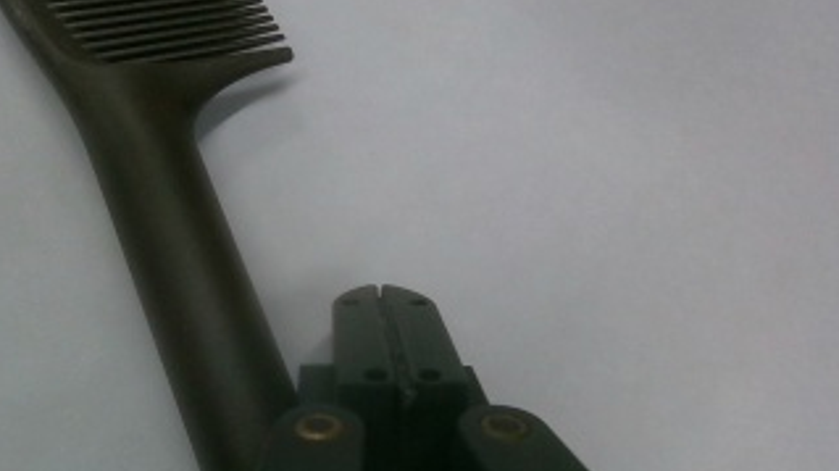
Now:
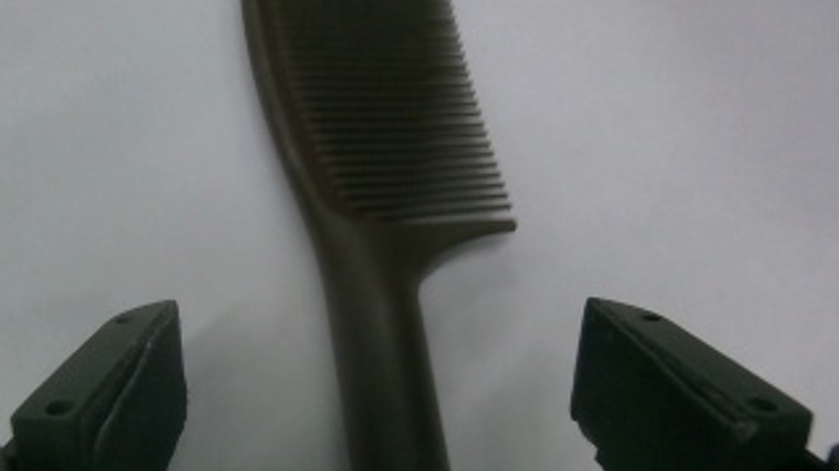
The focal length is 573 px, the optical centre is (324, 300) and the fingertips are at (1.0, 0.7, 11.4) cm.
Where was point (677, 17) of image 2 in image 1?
out of view
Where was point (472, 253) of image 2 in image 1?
[258, 101]
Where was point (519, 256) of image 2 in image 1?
[310, 105]
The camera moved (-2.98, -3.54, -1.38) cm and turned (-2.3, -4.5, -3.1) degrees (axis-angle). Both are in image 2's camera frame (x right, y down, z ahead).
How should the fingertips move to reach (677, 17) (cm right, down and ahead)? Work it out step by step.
Same point in image 1: out of view, so can't triangulate
Estimated depth ≈ 16.0 cm
Right of the camera ≈ 10.0 cm
Down from the camera ≈ -8.0 cm
From the fingertips = (right, down, depth) − fingertips = (10.0, -8.0, 16.0) − (1.0, 0.7, 11.4) = (9.0, -8.7, 4.6) cm
Would closing now pinch that exact spot? no
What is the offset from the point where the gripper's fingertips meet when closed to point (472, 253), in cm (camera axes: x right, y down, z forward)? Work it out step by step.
Same point in image 1: (258, 101)
Lens distortion: small
Without the rotation = (258, 101) rotated by (2.3, 4.5, 3.1) degrees = (314, 74)
Disparity in y = 74 − 253 = -179 px
Pixels from centre = 74 − 300 = -226 px
Depth = (focal length × move down − pixels from centre × move ahead) ÷ disparity = (573 × (-3.54) − (-226) × (-1.38)) ÷ (-179) = (-2028.42 − 311.88) ÷ (-179) = -2340.3 ÷ (-179) = 13.1 cm
Right of the camera = (x − centre x) × depth ÷ focal length = (472 − 324) × 13.1 ÷ 573 = 3.4 cm
Down from the camera = (y − centre y) × depth ÷ focal length = (253 − 300) × 13.1 ÷ 573 = -1.1 cm
From the fingertips = (right, down, depth) − fingertips = (3.4, -1.1, 13.1) − (1.0, 0.7, 11.4) = (2.4, -1.8, 1.7) cm
Would closing now pinch that exact spot? no
